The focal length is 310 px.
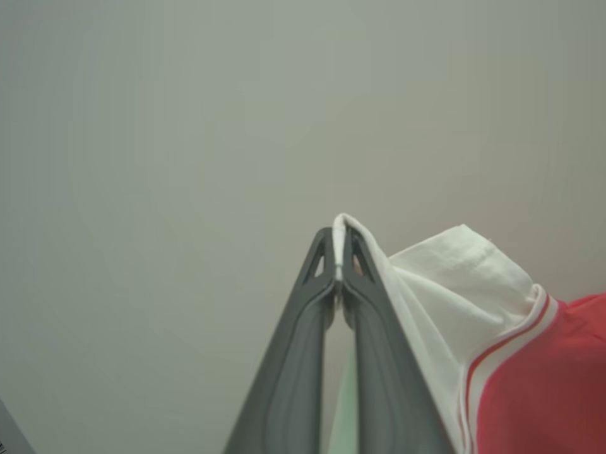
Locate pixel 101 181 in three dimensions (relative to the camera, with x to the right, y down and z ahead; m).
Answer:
(-0.194, -0.045, 0.305)

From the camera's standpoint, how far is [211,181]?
0.309 meters

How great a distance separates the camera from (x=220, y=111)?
294 mm

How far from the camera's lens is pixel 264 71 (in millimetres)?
287

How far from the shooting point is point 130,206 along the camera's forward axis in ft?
1.016

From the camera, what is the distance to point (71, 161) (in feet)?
0.992

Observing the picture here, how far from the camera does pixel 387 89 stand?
0.291m

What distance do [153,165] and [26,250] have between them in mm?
155

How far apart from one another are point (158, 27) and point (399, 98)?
23.6 cm

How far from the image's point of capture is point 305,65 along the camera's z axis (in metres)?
0.287

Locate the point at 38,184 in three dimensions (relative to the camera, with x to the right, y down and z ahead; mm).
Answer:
(-256, -41, 305)

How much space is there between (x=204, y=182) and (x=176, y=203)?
0.116ft

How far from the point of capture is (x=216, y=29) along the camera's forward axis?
28.1 centimetres

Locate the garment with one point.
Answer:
(603,360)

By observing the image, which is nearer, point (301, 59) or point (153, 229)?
point (301, 59)

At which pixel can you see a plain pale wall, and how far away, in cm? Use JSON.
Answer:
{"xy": [173, 114], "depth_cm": 29.5}

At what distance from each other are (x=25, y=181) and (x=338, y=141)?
306 mm
